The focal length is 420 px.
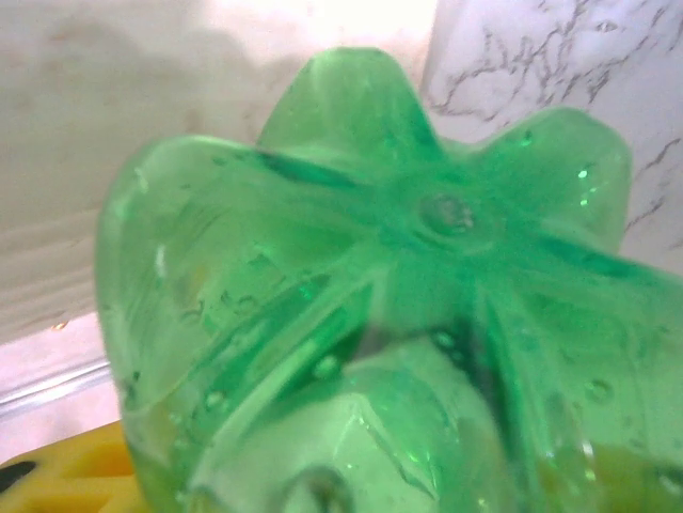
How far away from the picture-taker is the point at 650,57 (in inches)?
3.76

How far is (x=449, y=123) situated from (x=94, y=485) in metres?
0.135

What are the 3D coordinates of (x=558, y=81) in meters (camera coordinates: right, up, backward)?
(0.059, 0.048, -0.112)

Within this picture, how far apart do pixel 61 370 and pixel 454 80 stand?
0.828 meters

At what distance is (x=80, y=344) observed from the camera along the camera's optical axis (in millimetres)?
703

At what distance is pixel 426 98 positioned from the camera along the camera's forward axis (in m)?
0.147

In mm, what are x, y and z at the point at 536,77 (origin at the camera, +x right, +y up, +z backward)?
(55, 51, -116)

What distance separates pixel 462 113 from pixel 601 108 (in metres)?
0.042

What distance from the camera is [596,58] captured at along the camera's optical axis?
0.341 feet

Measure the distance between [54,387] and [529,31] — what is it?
87.8 centimetres

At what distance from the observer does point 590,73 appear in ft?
0.347

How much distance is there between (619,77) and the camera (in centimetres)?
10.1

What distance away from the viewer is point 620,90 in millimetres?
102

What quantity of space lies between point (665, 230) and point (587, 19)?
55 millimetres

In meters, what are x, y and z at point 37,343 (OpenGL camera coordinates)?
(-0.467, -0.128, -0.640)

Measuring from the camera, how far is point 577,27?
0.105 meters

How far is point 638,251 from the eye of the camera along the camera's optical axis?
0.108m

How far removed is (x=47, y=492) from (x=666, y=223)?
134mm
